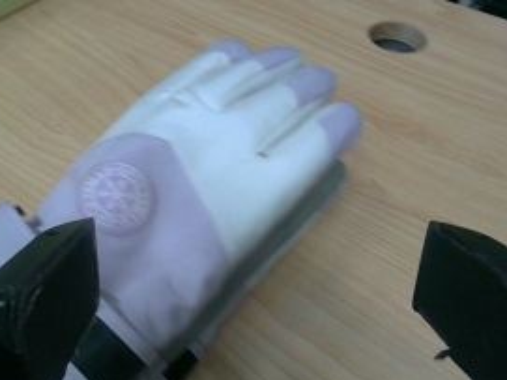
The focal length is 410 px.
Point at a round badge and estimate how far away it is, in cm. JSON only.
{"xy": [115, 197], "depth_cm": 17.3}
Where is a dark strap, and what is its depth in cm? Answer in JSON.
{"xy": [105, 360], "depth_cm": 14.1}
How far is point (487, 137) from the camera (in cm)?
28.4
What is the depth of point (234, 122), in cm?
19.4
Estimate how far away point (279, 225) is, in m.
0.21
